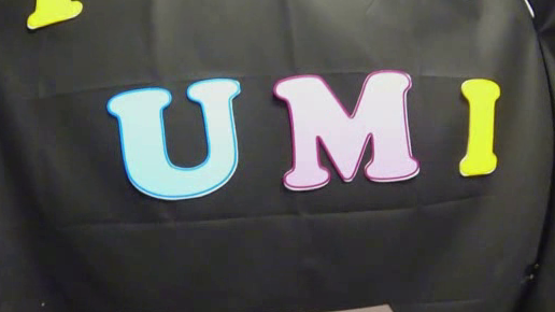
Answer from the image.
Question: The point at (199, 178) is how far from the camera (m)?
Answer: Approximately 0.831 metres

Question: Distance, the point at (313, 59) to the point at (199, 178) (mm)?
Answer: Approximately 445 millimetres

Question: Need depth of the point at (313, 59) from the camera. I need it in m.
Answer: Approximately 0.868 metres

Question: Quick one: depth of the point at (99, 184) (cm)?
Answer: Approximately 79.2 centimetres

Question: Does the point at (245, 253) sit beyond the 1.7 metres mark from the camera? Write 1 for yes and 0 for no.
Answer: 0

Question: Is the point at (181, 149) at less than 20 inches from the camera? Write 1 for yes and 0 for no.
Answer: 0

